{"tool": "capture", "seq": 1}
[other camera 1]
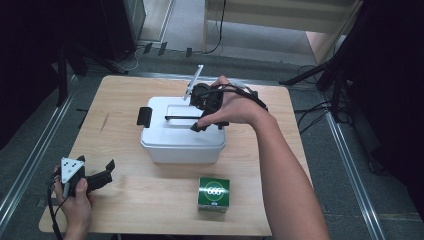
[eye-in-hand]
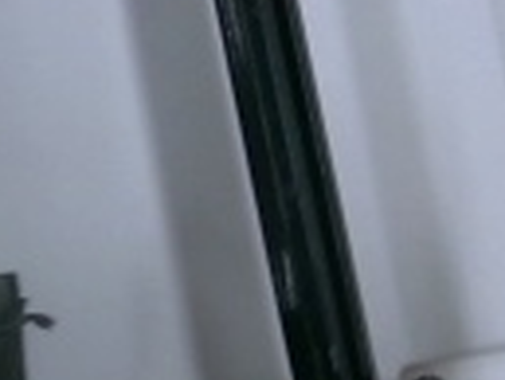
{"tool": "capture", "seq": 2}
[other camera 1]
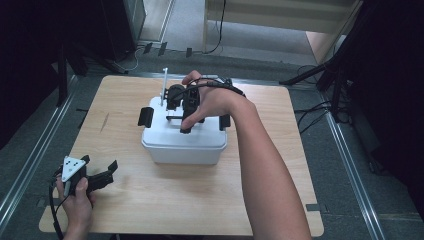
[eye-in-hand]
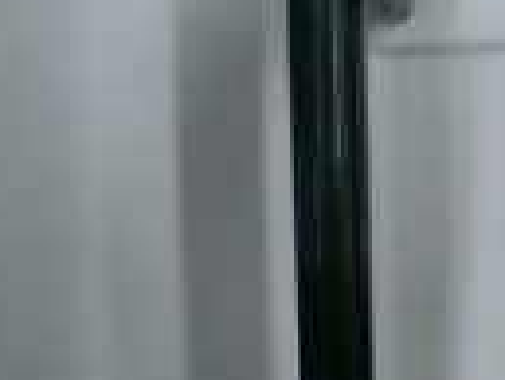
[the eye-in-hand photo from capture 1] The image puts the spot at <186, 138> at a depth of 14.2 cm.
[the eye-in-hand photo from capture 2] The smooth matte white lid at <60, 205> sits 12.6 cm from the camera.
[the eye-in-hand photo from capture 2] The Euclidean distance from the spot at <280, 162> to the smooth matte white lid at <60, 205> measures 3.4 cm.
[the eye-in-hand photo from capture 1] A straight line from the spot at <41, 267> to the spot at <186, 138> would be 3.2 cm long.
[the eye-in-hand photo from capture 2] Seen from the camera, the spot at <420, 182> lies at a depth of 13.8 cm.
